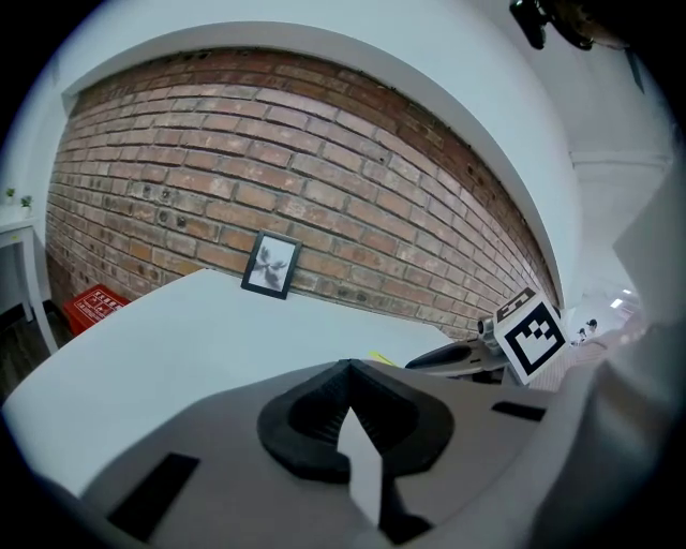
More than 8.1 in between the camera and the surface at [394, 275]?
Yes
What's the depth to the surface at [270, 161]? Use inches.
13.2 in
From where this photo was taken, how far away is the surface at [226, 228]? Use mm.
352 mm
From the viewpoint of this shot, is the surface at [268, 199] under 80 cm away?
Yes
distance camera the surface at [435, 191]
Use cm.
44.9 cm
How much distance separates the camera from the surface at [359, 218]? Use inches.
16.6 in
